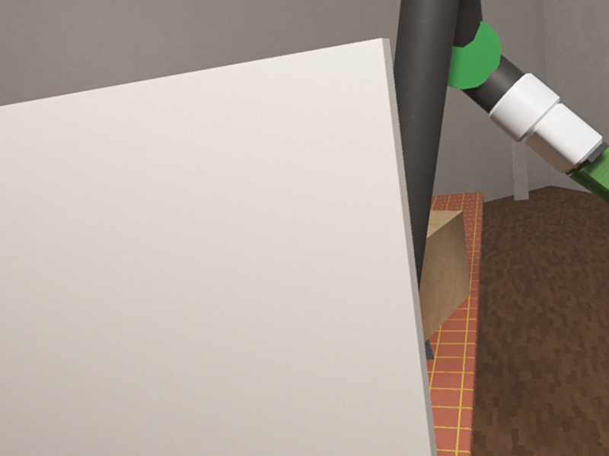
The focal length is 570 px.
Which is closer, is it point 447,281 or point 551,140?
point 551,140

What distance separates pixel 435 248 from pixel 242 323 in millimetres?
690

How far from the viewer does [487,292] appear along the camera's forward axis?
2.68 m

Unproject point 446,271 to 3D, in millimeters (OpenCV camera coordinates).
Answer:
(249, 77, 993)

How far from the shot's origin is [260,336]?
312 mm

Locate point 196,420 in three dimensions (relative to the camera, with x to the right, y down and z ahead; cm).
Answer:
(-6.6, 11.8, 34.5)

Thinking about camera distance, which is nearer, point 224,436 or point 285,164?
point 285,164

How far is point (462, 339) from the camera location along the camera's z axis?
3.032ft

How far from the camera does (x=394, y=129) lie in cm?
26.2

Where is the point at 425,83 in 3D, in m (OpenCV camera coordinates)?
(0.116, -0.139, 0.541)

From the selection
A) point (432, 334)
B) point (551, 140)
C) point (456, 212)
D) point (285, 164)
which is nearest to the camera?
point (285, 164)

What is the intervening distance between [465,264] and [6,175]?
2.882 ft

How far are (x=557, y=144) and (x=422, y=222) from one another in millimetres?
159

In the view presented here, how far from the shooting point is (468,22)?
58.2cm

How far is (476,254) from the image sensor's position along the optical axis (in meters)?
1.29

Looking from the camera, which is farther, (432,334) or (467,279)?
(467,279)

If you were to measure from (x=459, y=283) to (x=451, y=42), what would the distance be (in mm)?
590

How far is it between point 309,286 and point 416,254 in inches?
12.68

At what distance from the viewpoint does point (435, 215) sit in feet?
3.42

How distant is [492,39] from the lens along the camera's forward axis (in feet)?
1.96

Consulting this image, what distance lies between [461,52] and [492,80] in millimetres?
45

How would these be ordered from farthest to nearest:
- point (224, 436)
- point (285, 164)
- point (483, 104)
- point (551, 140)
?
point (483, 104)
point (551, 140)
point (224, 436)
point (285, 164)

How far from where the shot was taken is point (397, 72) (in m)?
0.55
